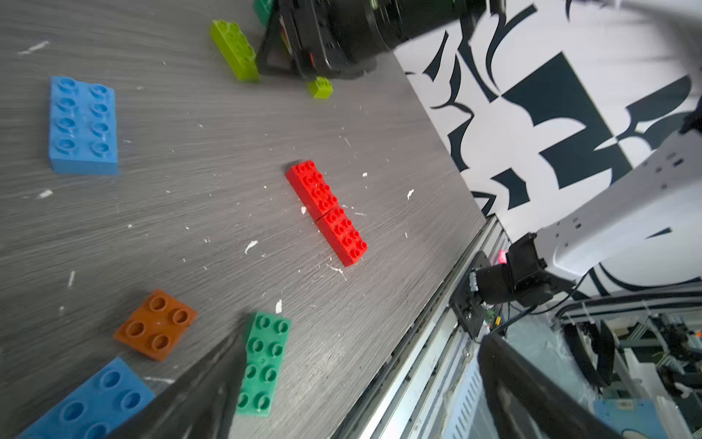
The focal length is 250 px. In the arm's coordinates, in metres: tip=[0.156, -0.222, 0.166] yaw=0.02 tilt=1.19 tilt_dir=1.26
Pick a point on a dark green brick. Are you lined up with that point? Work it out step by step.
Dark green brick: at (263, 365)
Spot straight below the gripper: (234, 370)
Offset right in the picture ≈ 0.016 m
Offset up in the picture ≈ 0.004 m
Picture right, in the arm's axes = (cos(yaw), sin(yaw)) = (cos(0.02), sin(0.02)) = (1.000, 0.020)
Picture up, in the arm's axes = (-sin(yaw), cos(yaw)) = (-0.020, 1.000)
Move = offset right × picture right + offset up × picture up = 0.016 × (1.000, 0.020) + 0.004 × (-0.020, 1.000) = (0.016, 0.004) m
New position = tip + move = (0.156, -0.222) + (0.016, 0.004) = (0.172, -0.218) m
Length of the move = √(0.016² + 0.004²) = 0.016 m
Lined up (within 0.02 m)? 0.016 < 0.02, so yes
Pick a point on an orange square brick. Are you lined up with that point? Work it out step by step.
Orange square brick: at (155, 325)
Spot straight below the gripper: (234, 370)
Offset right in the picture ≈ -0.061 m
Offset up in the picture ≈ 0.021 m
Picture right, in the arm's axes = (cos(yaw), sin(yaw)) = (cos(0.02), sin(0.02)) = (1.000, 0.020)
Picture up, in the arm's axes = (-sin(yaw), cos(yaw)) = (-0.020, 1.000)
Move = offset right × picture right + offset up × picture up = -0.061 × (1.000, 0.020) + 0.021 × (-0.020, 1.000) = (-0.061, 0.020) m
New position = tip + move = (0.156, -0.222) + (-0.061, 0.020) = (0.095, -0.202) m
Length of the move = √((-0.061)² + 0.020²) = 0.064 m
Lined up (within 0.02 m)? 0.064 ≥ 0.02, so no
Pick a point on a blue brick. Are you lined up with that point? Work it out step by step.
Blue brick: at (90, 402)
Spot straight below the gripper: (234, 370)
Offset right in the picture ≈ -0.074 m
Offset up in the picture ≈ -0.017 m
Picture right, in the arm's axes = (cos(yaw), sin(yaw)) = (cos(0.02), sin(0.02)) = (1.000, 0.020)
Picture up, in the arm's axes = (-sin(yaw), cos(yaw)) = (-0.020, 1.000)
Move = offset right × picture right + offset up × picture up = -0.074 × (1.000, 0.020) + (-0.017) × (-0.020, 1.000) = (-0.074, -0.018) m
New position = tip + move = (0.156, -0.222) + (-0.074, -0.018) = (0.082, -0.240) m
Length of the move = √((-0.074)² + (-0.018)²) = 0.076 m
Lined up (within 0.02 m)? 0.076 ≥ 0.02, so no
